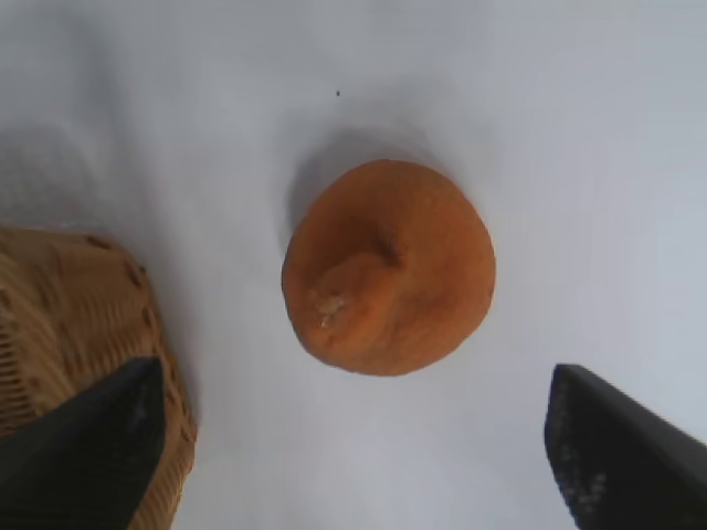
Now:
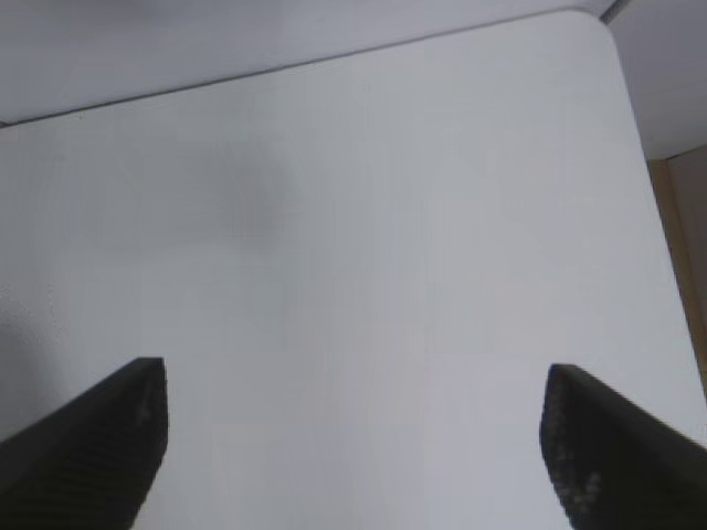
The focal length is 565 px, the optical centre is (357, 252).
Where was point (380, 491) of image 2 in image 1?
[553, 228]
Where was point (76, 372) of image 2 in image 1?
[147, 69]
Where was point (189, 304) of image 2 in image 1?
out of view
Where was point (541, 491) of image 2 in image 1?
out of view
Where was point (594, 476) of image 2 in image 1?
on the gripper
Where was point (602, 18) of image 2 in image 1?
out of view
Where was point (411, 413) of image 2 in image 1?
[613, 110]
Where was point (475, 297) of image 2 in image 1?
out of view
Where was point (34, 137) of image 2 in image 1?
out of view
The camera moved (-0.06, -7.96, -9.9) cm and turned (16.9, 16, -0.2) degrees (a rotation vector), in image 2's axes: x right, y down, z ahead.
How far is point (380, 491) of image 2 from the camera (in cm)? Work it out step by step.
Match in image 1: (553, 228)
Lens distortion: small
Without the rotation = (553, 228) rotated by (-16.9, -16, 0.2) degrees = (390, 396)
Parallax in y = 396 - 491 = -95 px
Pixels from centre = 396 - 252 = 144 px
Depth = (focal length * move down - pixels from centre * move ahead) / parallax = (565 * (-7.96) - 144 * (-9.9)) / (-95) = (-4497.4 - (-1425.6)) / (-95) = -3071.8 / (-95) = 32.3 cm
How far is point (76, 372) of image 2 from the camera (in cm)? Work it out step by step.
Match in image 1: (147, 69)
Lens distortion: small
Without the rotation = (147, 69) rotated by (-16.9, -16, 0.2) degrees = (-41, 227)
Parallax in y = 227 - 372 = -145 px
Pixels from centre = 227 - 252 = -25 px
Depth = (focal length * move down - pixels from centre * move ahead) / parallax = (565 * (-7.96) - (-25) * (-9.9)) / (-145) = (-4497.4 - 247.5) / (-145) = -4744.9 / (-145) = 32.7 cm
